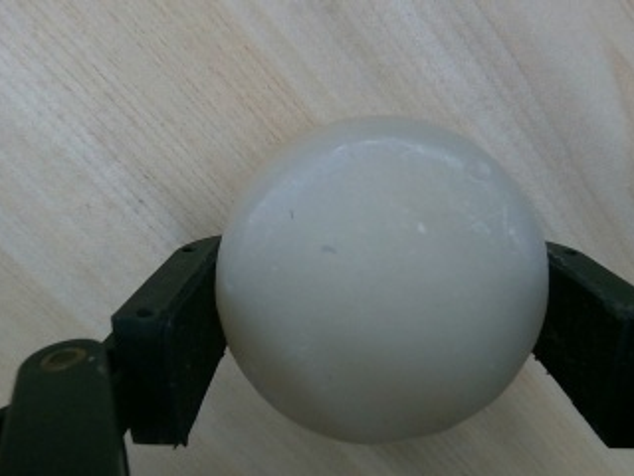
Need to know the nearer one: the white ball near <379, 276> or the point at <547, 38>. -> white ball near <379, 276>
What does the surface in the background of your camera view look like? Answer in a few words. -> Light wood with visible grain
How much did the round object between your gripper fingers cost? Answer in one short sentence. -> I can't tell its price from the photo.
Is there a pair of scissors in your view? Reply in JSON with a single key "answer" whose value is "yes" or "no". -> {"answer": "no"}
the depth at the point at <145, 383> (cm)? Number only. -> 6.7
